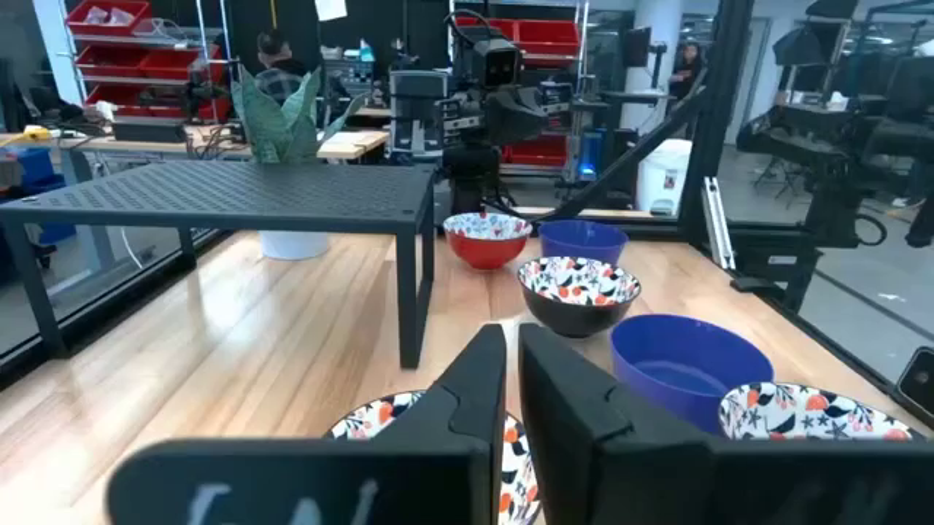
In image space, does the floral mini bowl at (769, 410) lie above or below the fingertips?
below

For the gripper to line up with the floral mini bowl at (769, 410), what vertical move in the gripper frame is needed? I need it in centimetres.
14 cm down

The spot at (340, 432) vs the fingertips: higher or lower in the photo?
lower

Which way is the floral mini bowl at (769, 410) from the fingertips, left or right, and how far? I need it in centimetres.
19 cm right

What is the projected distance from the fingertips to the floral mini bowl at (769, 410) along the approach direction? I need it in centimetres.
16 cm

